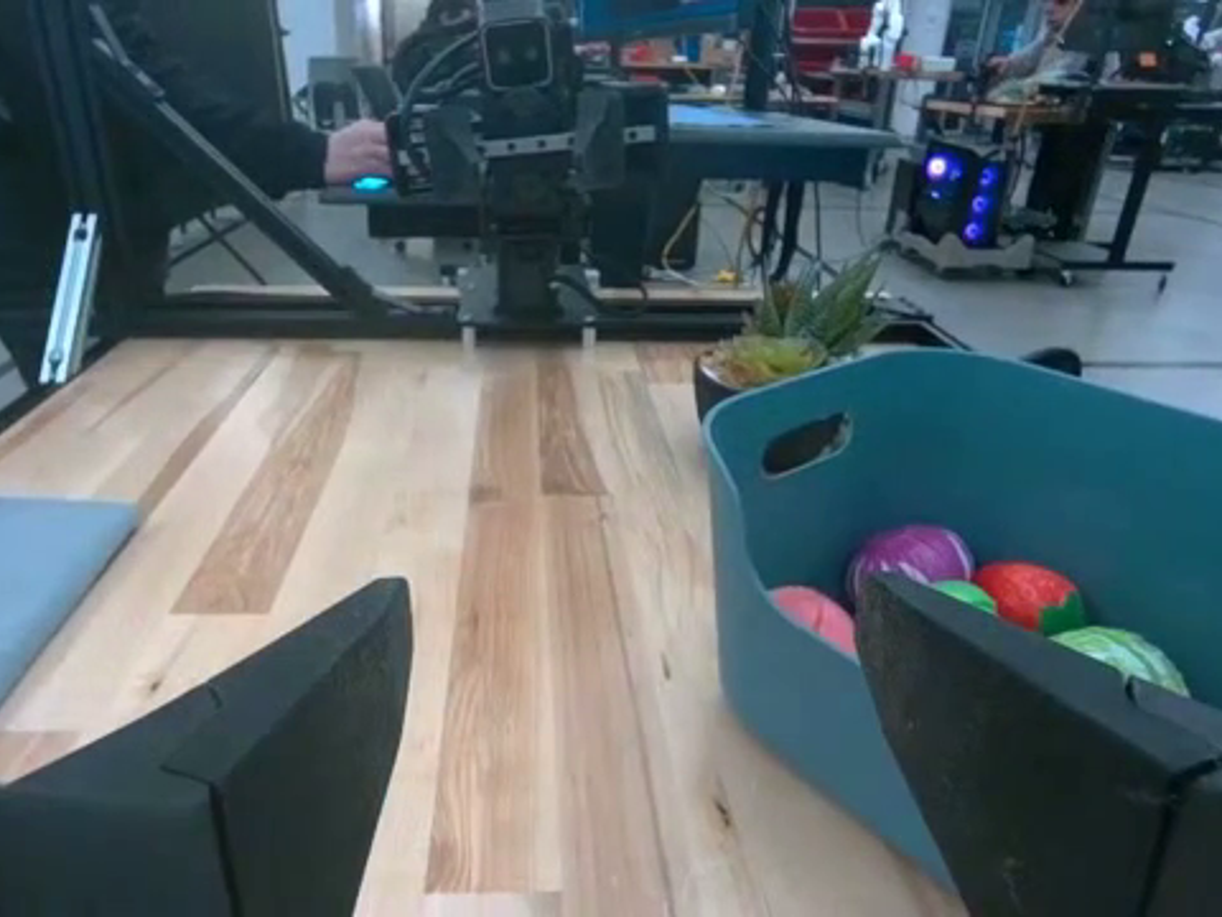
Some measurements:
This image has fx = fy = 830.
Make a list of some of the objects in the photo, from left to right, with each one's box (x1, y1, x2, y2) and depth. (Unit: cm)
potted succulent plant: [692, 252, 886, 418]; 51.9 cm
pink ball: [771, 586, 855, 657]; 32.3 cm
purple ball: [848, 525, 975, 601]; 36.3 cm
black computer tower: [906, 140, 1013, 250]; 446.0 cm
red ball: [973, 563, 1087, 637]; 34.1 cm
black computer tower: [1026, 120, 1115, 242]; 437.5 cm

